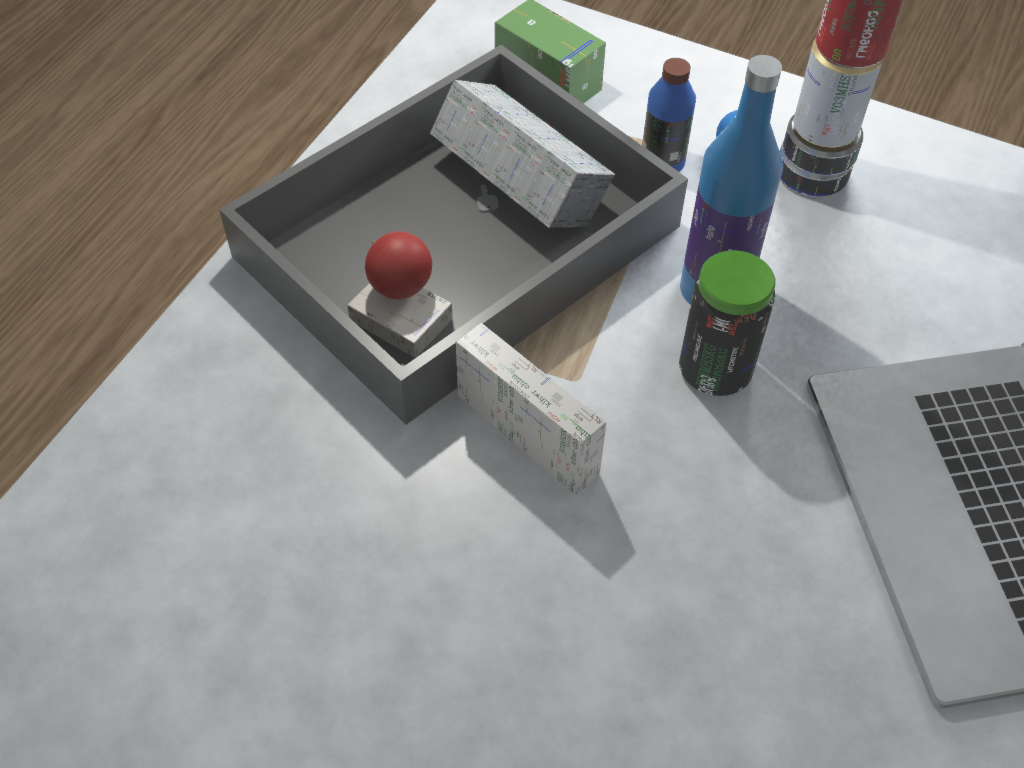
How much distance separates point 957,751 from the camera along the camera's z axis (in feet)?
3.311

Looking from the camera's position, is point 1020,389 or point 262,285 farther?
point 262,285

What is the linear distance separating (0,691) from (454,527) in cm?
41.7

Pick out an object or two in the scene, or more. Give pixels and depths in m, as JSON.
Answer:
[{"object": "jar", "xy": [727, 322], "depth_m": 1.119}, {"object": "bottle", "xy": [737, 178], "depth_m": 1.127}]

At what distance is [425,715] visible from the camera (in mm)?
1023

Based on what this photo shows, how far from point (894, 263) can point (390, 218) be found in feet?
1.845

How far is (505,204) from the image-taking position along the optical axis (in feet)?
4.494

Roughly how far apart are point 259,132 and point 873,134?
1384 mm

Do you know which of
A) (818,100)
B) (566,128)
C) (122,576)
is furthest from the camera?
(566,128)

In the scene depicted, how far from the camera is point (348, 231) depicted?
1.343 meters

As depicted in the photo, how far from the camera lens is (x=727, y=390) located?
3.958 feet

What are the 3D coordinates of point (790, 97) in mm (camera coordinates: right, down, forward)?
(344, -354, 1485)

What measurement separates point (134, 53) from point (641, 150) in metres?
1.638

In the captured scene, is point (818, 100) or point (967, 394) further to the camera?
point (818, 100)

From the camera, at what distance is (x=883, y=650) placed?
106.1 centimetres

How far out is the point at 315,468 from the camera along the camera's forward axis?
3.824ft

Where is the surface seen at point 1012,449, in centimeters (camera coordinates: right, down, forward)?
(48.7, 6.4, 117.0)

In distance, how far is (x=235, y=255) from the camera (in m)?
1.310
